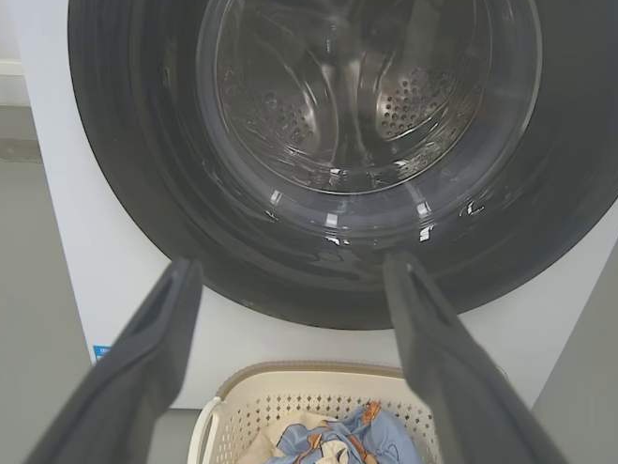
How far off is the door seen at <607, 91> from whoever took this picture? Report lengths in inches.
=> Close to 13.8 inches.
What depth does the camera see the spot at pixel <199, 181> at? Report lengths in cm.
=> 42.1 centimetres.
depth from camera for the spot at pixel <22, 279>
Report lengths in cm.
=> 82.1 centimetres.
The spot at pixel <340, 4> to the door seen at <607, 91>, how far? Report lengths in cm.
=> Approximately 22.4 centimetres.
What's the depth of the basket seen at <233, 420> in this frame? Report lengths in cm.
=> Roughly 53.1 centimetres from the viewpoint.
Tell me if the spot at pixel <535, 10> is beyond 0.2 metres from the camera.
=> yes
